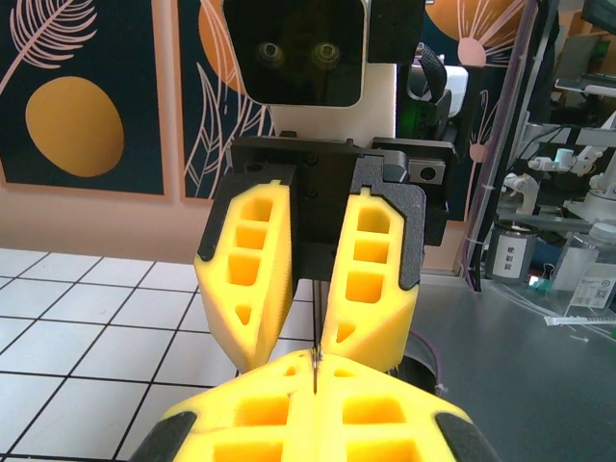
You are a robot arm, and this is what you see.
The camera is separated from the spot at (157, 314) by 58 centimeters.
For the spot at (449, 243) versus the spot at (251, 76), closer to the camera is the spot at (251, 76).
The image puts the spot at (514, 243) at a depth of 72 centimeters.
In camera coordinates, the spot at (359, 222) has a depth of 13 centimeters.
The range from the camera to the spot at (48, 429) is 39 centimeters.
